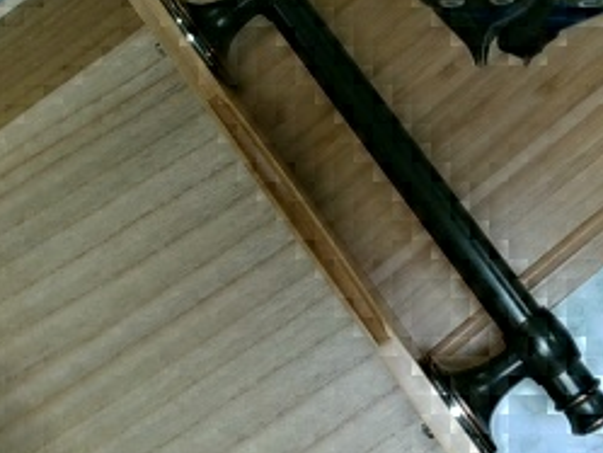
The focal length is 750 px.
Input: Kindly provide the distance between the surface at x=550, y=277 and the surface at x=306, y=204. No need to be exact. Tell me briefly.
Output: Taking depth into account, the surface at x=550, y=277 and the surface at x=306, y=204 are 15 centimeters apart.
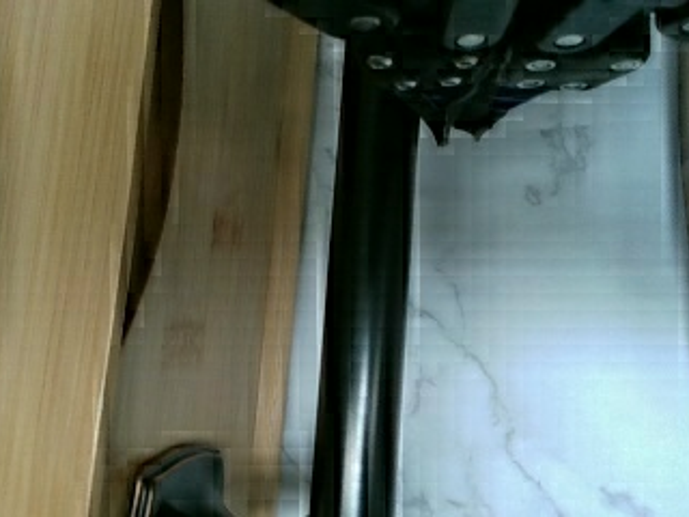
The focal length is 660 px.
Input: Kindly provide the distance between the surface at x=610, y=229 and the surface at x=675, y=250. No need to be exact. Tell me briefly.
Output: Taking depth into account, the surface at x=610, y=229 and the surface at x=675, y=250 are 2 centimeters apart.
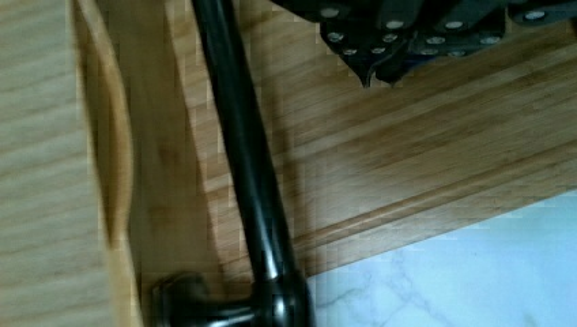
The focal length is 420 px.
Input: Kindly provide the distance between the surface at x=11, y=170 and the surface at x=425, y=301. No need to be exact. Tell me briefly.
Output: Taking depth into account, the surface at x=11, y=170 and the surface at x=425, y=301 are 30 centimeters apart.
